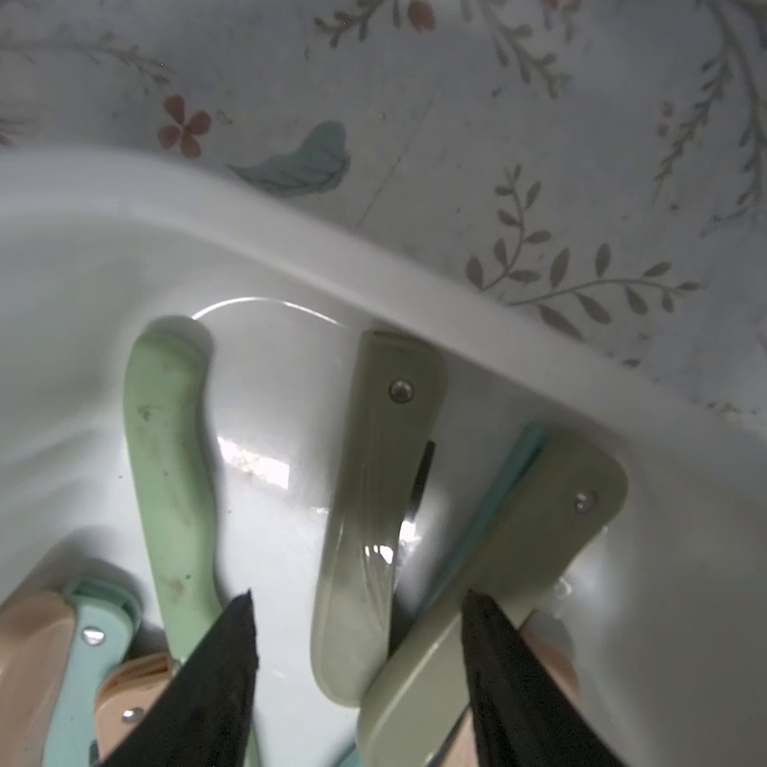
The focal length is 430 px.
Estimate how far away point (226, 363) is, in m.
0.109
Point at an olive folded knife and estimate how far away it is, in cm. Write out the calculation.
Pixel: (370, 503)
Edges: (333, 701), (409, 336)
Apparent size = sqrt((409 - 333)**2 + (701 - 336)**2) = 373 px
Physical size ~ 8.6 cm
Depth = focal length * physical size / apparent size = 430 * 8.6 / 373 = 9.9 cm
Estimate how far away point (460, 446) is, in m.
0.105
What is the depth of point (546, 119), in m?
0.095
